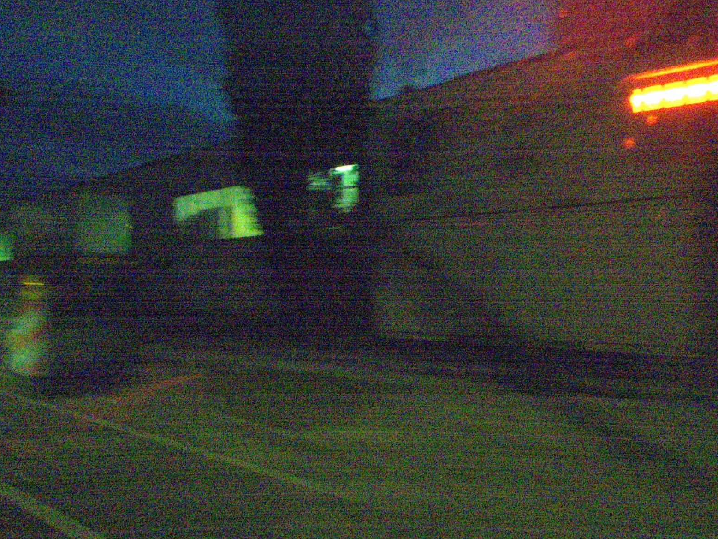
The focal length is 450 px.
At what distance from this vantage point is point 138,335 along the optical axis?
12603 millimetres

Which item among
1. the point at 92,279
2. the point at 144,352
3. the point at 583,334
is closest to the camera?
the point at 583,334

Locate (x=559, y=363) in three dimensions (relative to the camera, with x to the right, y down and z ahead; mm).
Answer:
(3639, 1657, 8387)

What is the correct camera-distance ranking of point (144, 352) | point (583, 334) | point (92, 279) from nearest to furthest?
1. point (583, 334)
2. point (144, 352)
3. point (92, 279)

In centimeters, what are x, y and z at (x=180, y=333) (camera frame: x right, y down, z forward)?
(-504, 172, 1253)

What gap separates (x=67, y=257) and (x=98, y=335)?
559 inches

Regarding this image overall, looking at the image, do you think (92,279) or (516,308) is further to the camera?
(92,279)

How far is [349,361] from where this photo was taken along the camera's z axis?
29.3 feet

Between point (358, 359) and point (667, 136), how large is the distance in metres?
6.71

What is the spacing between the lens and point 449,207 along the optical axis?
9.79 meters

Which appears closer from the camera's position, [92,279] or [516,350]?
[516,350]

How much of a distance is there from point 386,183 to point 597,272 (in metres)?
4.74

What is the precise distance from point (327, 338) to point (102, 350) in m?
5.33

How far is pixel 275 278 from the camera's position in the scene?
16.7 meters

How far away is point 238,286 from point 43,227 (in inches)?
388

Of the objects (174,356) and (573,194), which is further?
(174,356)

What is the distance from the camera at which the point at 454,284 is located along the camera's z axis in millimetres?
9603

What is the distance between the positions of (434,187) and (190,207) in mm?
16008

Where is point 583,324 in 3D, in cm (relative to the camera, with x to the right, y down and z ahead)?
(411, 98, 846)

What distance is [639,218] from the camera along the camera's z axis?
8.07m

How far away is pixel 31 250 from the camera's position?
21438 mm

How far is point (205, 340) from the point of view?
11548 millimetres

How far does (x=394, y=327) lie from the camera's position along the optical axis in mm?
10390
